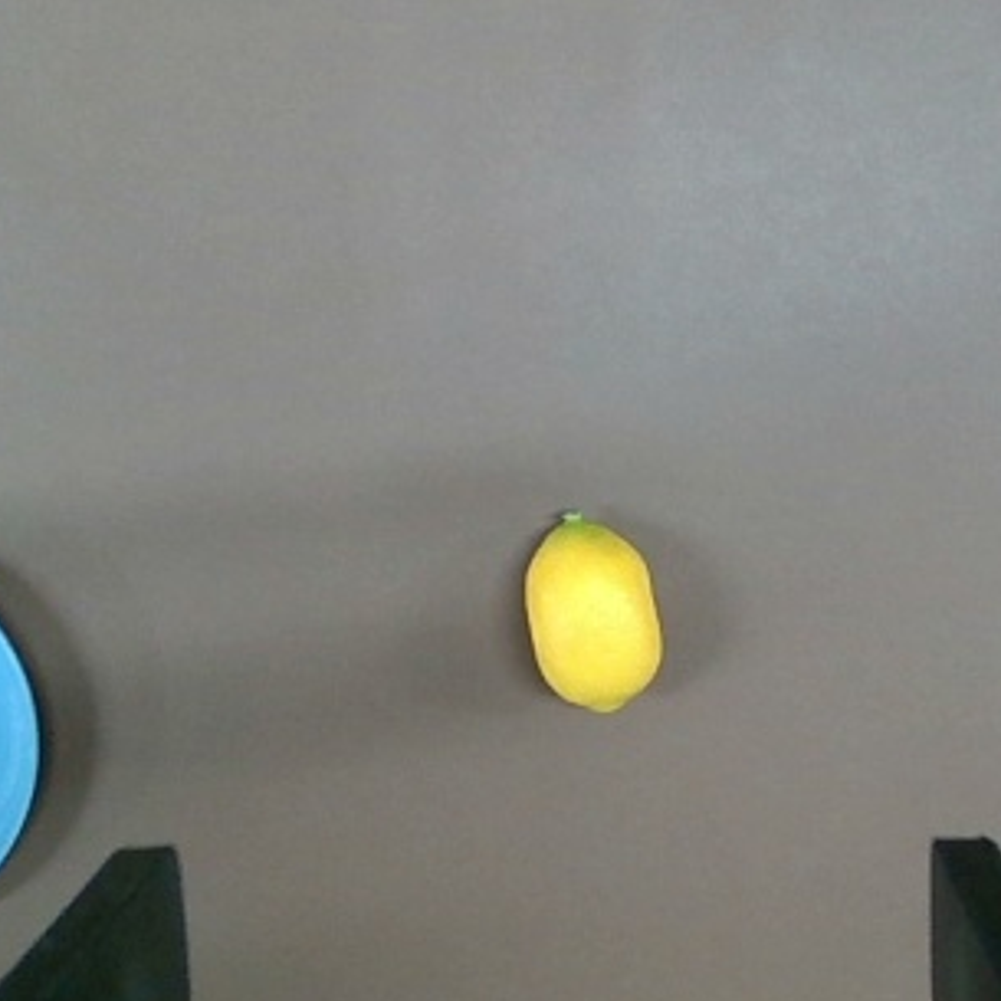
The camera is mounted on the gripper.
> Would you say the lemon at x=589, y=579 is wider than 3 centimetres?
Yes
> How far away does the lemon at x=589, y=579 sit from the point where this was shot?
55.8 centimetres
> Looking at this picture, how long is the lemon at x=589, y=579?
9.2 centimetres
